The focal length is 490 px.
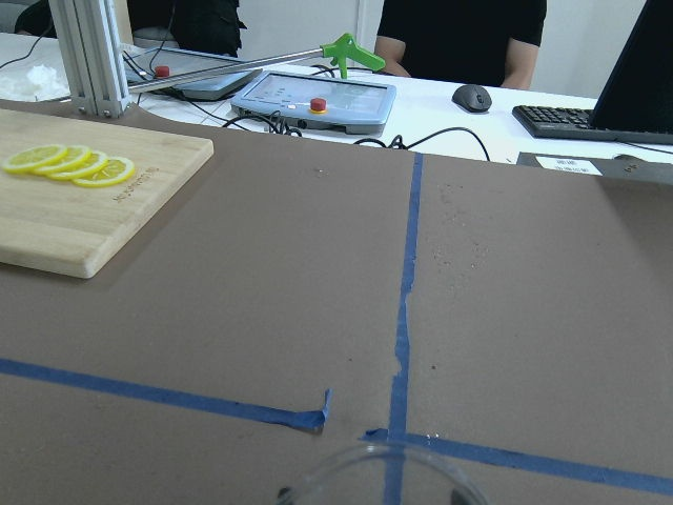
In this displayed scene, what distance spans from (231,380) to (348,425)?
0.08 m

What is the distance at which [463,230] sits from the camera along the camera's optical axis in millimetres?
461

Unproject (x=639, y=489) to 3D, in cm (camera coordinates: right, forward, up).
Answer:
(16.3, 26.1, -12.9)

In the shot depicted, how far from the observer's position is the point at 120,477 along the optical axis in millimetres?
247

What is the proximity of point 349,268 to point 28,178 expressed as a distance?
0.31 metres

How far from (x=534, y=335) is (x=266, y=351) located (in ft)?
0.63

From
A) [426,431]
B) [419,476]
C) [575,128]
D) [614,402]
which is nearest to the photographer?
[419,476]

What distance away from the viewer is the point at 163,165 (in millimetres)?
488

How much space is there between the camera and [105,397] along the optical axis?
0.28 m

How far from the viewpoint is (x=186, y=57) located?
112.9 cm

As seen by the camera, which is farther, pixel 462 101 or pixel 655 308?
pixel 462 101

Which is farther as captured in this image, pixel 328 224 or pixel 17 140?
pixel 17 140

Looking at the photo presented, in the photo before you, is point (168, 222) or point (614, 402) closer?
point (614, 402)

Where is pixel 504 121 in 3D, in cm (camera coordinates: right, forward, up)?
(34.3, 100.2, 26.6)

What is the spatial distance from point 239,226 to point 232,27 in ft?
3.85

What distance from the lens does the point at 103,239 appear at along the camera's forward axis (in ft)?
1.25

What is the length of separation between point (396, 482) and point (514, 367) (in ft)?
0.40

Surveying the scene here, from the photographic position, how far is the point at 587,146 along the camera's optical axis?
92.7 cm

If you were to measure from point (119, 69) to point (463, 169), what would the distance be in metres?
0.43

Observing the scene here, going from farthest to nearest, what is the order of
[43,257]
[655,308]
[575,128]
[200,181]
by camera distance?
[575,128]
[200,181]
[655,308]
[43,257]

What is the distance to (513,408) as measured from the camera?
29.9 centimetres

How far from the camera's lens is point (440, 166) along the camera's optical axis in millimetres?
570

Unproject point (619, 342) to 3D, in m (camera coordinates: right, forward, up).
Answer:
(0.205, 0.353, -0.067)
